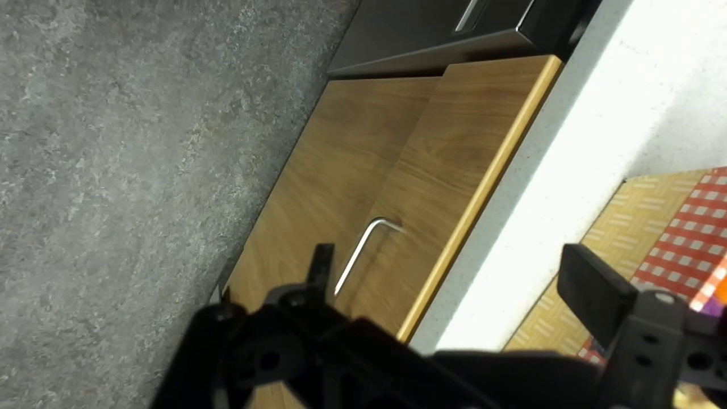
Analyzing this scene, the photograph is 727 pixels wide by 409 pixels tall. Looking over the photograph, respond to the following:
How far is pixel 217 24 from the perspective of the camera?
98.4 centimetres

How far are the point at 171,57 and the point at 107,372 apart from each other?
2.698ft

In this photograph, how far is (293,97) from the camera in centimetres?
108.2

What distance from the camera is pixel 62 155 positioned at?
3.095ft

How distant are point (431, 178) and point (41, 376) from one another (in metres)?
1.18

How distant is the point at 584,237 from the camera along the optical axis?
0.31 metres

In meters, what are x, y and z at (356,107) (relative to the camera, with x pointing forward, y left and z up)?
(0.733, 0.015, 0.173)

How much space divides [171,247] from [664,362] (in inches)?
44.70

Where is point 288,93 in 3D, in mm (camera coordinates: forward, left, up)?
(1076, 196, 289)

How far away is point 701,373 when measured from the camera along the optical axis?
0.11 meters

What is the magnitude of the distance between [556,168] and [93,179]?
1030 millimetres

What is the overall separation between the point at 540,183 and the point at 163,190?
0.97 meters

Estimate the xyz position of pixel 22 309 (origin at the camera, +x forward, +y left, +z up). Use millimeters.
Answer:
(982, 806, -247)

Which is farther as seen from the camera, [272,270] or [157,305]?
[157,305]

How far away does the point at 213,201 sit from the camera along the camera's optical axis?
3.545 ft

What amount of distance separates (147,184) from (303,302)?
1.04 meters

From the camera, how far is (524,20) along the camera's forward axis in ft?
1.06

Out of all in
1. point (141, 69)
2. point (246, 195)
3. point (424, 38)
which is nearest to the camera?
point (424, 38)

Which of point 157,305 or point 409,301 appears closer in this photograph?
point 409,301

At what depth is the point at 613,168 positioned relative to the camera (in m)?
0.30

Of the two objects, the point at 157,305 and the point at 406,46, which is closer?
the point at 406,46

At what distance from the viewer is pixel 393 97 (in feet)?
1.98

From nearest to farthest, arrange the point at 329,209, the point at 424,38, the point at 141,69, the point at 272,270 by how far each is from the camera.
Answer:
1. the point at 424,38
2. the point at 329,209
3. the point at 272,270
4. the point at 141,69
